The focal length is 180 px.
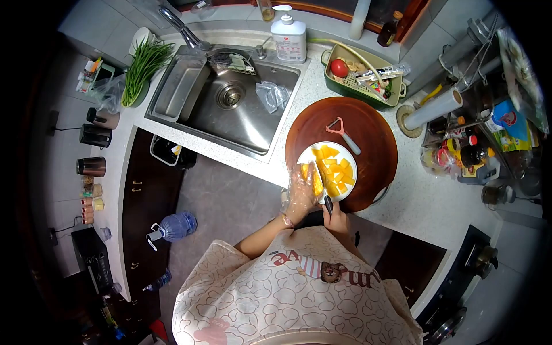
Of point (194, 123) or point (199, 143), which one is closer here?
point (199, 143)

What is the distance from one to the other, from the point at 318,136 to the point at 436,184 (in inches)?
22.59

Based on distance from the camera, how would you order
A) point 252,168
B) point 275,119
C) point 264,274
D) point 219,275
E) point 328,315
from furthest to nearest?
1. point 275,119
2. point 252,168
3. point 219,275
4. point 264,274
5. point 328,315

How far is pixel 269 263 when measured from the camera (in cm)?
25.3

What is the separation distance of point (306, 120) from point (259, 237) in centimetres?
40.0

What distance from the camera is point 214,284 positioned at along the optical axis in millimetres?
225

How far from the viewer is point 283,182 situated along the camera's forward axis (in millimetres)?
626

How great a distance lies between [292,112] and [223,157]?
12.16 inches

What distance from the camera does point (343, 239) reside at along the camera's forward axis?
43.0 cm

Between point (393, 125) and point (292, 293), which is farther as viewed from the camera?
point (393, 125)

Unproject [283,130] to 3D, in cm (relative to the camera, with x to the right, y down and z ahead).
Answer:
(-0.5, -16.9, 62.5)

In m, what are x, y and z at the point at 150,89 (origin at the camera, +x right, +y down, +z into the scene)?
(-0.757, -0.498, 0.689)

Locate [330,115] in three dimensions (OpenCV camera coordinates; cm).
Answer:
(15.6, -21.4, 56.8)

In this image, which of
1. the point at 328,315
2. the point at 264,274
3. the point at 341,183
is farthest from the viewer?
the point at 341,183

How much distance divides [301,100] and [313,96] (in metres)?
0.05

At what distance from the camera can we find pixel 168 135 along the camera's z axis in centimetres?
67.4

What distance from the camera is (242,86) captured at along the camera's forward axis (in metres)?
0.85

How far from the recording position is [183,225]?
1.30 meters

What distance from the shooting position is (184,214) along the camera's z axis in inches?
55.57

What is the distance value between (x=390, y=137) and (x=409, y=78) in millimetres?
301

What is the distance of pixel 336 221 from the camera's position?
1.436 feet

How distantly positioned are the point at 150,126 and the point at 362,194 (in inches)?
40.45

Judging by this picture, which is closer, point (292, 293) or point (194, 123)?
point (292, 293)
